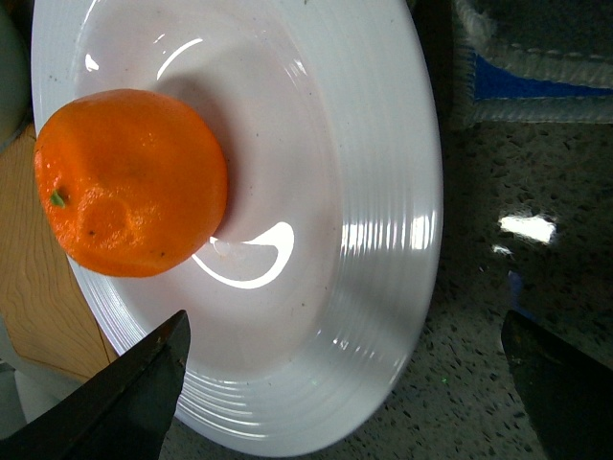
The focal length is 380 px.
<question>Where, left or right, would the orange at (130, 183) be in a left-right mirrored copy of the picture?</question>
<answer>Right.</answer>
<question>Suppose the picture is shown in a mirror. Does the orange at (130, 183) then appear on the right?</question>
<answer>Yes.</answer>
